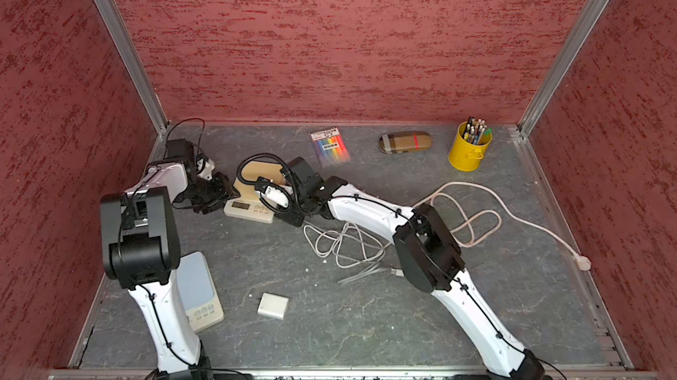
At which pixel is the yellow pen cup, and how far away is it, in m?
(466, 155), 1.071 m
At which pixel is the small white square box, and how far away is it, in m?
(272, 305), 0.854 m
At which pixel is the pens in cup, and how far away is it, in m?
(476, 128), 0.986 m
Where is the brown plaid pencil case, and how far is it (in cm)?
(390, 142), 114.7 cm
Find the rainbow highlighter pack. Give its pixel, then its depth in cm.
(331, 146), 115.1 cm
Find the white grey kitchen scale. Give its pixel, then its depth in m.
(203, 296), 0.868 m
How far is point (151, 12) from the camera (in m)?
0.97
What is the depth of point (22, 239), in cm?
69.9
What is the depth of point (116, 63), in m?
1.02
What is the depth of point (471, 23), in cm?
98.6
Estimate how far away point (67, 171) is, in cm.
81.6
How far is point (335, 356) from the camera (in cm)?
80.2
